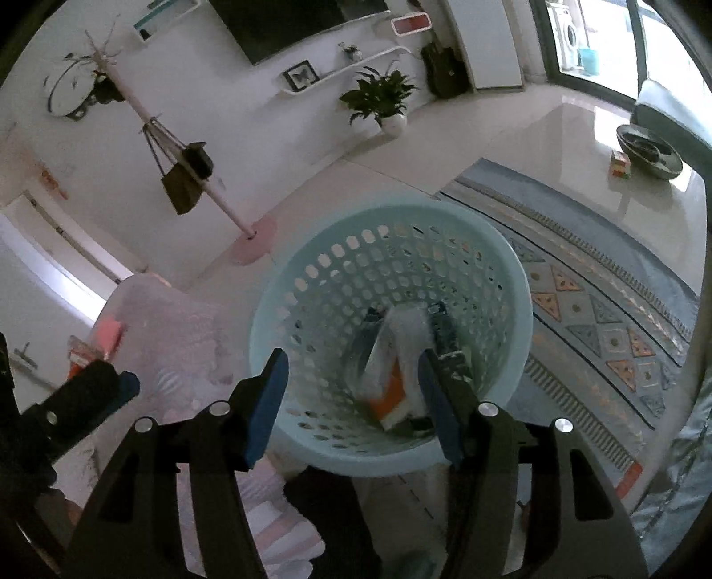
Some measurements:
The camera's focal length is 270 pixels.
If you measured straight from pixel (285, 83) to pixel (146, 191) with a ruler, what would you get?
1. 0.236 metres 2. 0.111 metres 3. 0.504 metres 4. 1.075 metres
4. 1.075 metres
distance from camera to pixel (467, 203)?
1. 0.579 metres 2. 0.272 metres
1. 0.579 metres
How far back from the lens is pixel (146, 191)?
1. 0.559 metres 2. 0.256 metres 3. 1.220 metres
3. 1.220 metres
Is pixel (349, 326) more distant from the camera than 0.2 metres?
1. No 2. Yes
2. Yes
how far apart pixel (467, 203) and pixel (544, 337)
1. 0.083 metres 2. 0.746 metres 3. 0.358 metres 4. 0.172 metres
3. 0.358 metres
Depth of pixel (312, 323) from the viewer?
1. 0.327 metres 2. 0.714 metres
1. 0.327 metres
